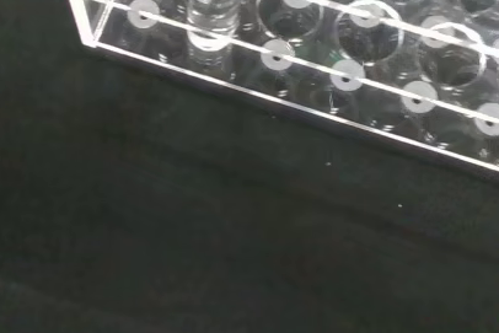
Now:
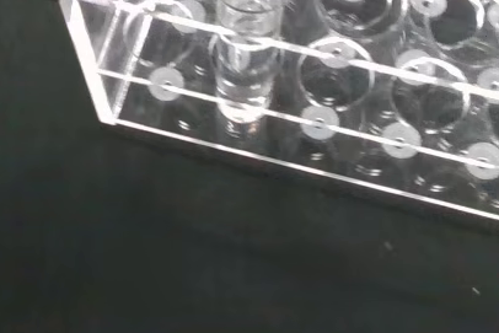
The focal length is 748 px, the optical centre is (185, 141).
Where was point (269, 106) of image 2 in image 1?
[233, 35]
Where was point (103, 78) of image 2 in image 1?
[86, 1]
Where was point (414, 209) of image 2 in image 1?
[357, 137]
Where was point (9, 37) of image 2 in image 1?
out of view
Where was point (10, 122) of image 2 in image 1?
[1, 38]
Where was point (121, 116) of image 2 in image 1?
[101, 39]
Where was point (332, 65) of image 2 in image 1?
[294, 4]
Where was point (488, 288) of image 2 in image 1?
[412, 206]
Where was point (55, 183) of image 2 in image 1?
[40, 95]
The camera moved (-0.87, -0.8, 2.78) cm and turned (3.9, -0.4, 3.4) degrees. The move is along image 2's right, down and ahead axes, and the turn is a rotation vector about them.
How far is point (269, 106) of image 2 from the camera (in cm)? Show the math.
In image 1: (233, 35)
Lens distortion: small
Without the rotation = (233, 35) rotated by (-3.9, 0.4, -3.4) degrees = (233, 84)
Shift in x = 233 − 269 = -36 px
Pixels from centre = 233 − 185 = 48 px
Depth = (focal length × move right − pixels from centre × move ahead) ÷ shift = (748 × (-0.87) − 48 × 2.78) ÷ (-36) = (-650.76 − 133.44) ÷ (-36) = -784.2 ÷ (-36) = 21.8 cm
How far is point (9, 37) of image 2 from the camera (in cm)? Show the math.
In image 1: out of view, so can't triangulate
Estimated depth ≈ 24.4 cm
